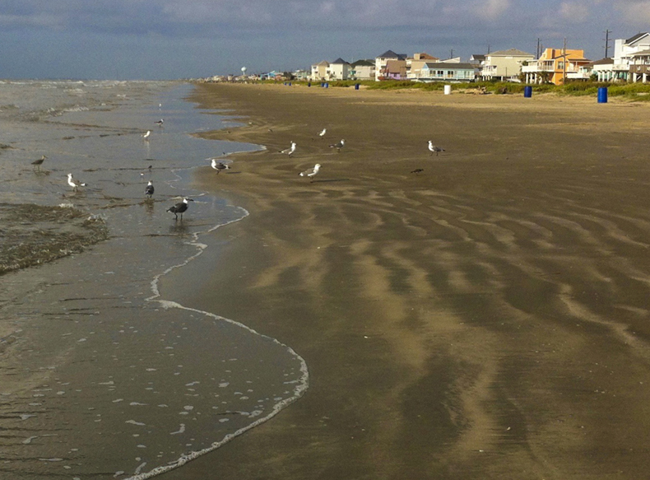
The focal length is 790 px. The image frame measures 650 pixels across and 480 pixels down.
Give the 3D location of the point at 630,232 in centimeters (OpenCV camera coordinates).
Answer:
(427, -13, 1151)

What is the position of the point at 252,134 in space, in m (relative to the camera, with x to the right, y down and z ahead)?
(-3.07, -4.43, 32.69)

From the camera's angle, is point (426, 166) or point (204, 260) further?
point (426, 166)

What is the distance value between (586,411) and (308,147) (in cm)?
2087

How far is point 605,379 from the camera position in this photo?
20.0ft

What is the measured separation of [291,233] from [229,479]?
7.59 meters

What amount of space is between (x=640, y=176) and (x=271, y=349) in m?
12.4

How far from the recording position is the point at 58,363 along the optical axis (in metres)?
6.40

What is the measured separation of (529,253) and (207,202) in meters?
6.95

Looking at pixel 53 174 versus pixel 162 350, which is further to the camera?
pixel 53 174

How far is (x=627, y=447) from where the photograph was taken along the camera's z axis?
4974mm

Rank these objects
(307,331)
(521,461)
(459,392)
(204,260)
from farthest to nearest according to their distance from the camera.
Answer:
(204,260) > (307,331) > (459,392) > (521,461)

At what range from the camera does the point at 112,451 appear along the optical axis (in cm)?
490

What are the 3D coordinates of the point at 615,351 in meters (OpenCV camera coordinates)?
(2.33, 0.88, 6.72)

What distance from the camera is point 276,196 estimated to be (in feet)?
51.8

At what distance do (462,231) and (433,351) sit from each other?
536cm

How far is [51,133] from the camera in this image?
31.8 meters

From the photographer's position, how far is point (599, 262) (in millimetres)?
9884

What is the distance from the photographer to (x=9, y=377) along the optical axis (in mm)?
6051

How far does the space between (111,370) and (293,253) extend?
4.57 metres

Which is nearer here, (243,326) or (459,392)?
(459,392)

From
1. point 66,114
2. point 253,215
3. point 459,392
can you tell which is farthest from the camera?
point 66,114

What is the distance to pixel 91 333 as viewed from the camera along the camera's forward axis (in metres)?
7.21
